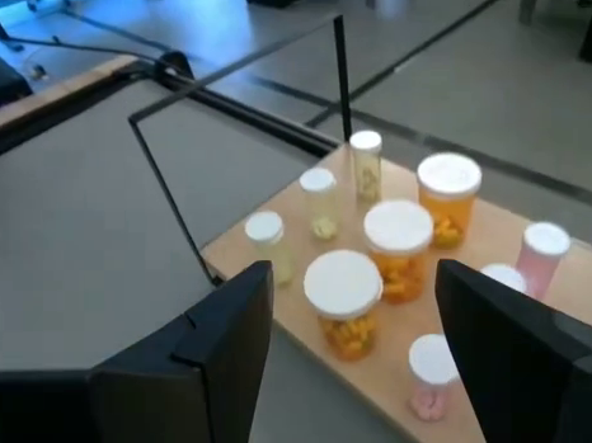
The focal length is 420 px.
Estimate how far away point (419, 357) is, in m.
0.213
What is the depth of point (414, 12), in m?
2.999
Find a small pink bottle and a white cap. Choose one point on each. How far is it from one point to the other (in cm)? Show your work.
Small pink bottle: at (546, 239), depth ≈ 25.0 cm
White cap: at (343, 284), depth ≈ 23.7 cm
Difference in the image plane ≈ 12.7 cm
Depth difference = 25.0 - 23.7 = 1.3 cm
Straight-line distance = sqrt(difference in the image plane^2 + depth difference^2) = sqrt(12.7^2 + 1.3^2) = 12.8 cm
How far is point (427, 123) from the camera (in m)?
1.978
